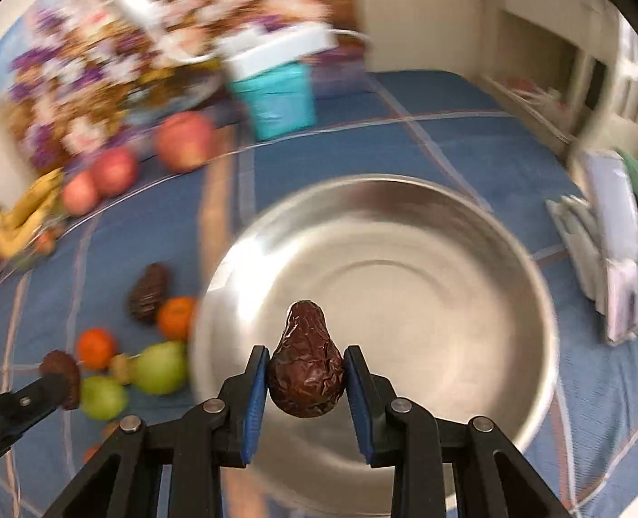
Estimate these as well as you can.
Relative to the camera, is the wrinkled brown fruit @ <305, 370> farther off than the steel bowl @ <486, 261>? Return JSON. Answer: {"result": false}
Compared with the spot at <387, 473>, is the spot at <126, 370> closer to the camera? Return JSON. Answer: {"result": false}
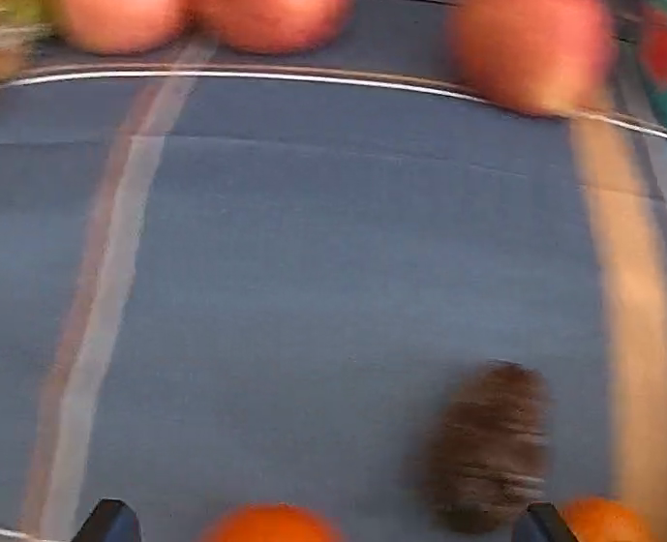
Relative to the camera, is the spot at <644, 355> farther off than the dark wrinkled date @ <487, 448>? Return JSON. Answer: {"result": true}
Compared with the spot at <636, 482>, is the spot at <345, 227> closer to the camera? Return JSON. Answer: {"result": false}
